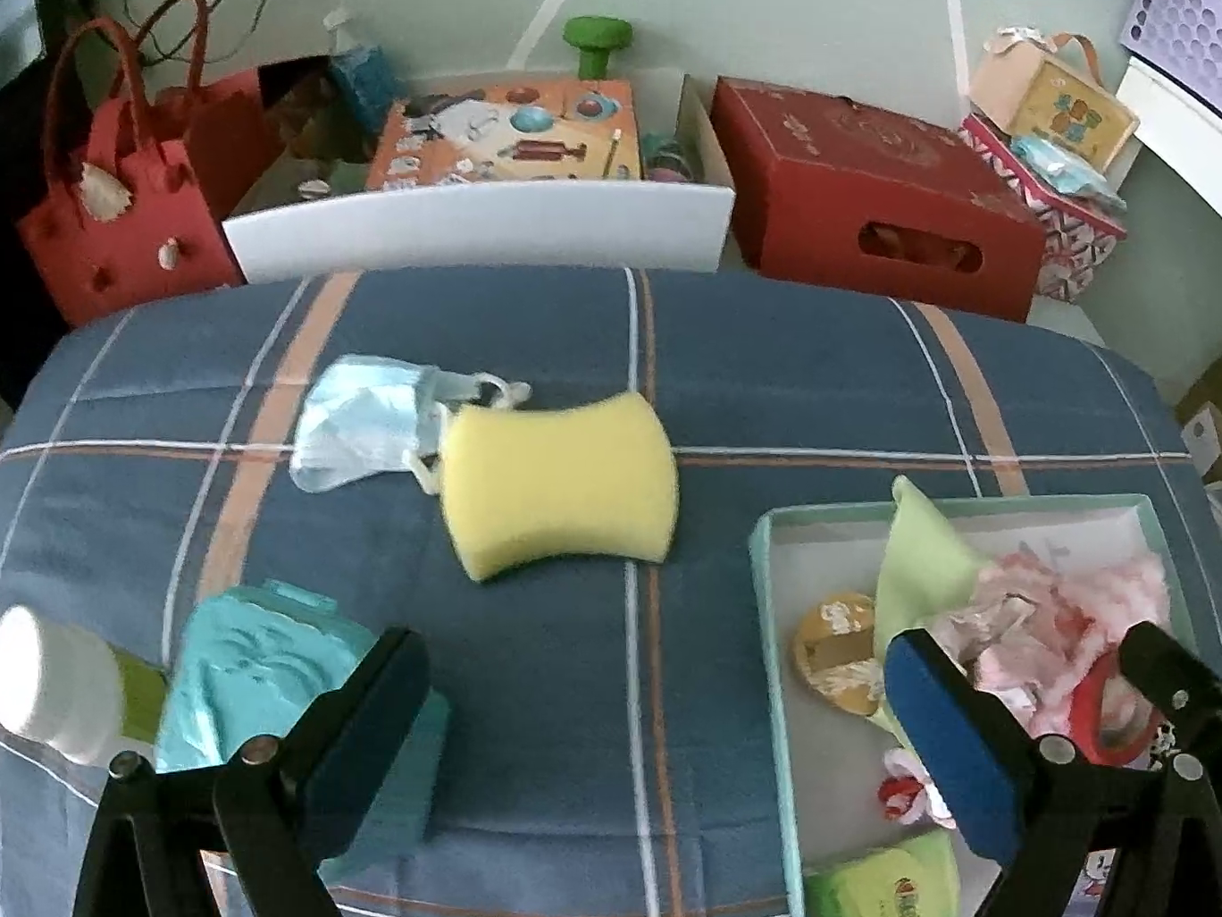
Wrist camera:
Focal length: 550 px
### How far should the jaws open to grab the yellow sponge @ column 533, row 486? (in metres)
0.062

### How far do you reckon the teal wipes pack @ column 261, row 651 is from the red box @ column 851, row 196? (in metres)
0.490

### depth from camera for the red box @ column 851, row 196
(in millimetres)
401

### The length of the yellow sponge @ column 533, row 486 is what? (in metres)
0.097

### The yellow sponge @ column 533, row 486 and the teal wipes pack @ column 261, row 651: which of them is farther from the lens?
yellow sponge

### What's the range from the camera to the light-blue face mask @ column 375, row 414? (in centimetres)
22.6

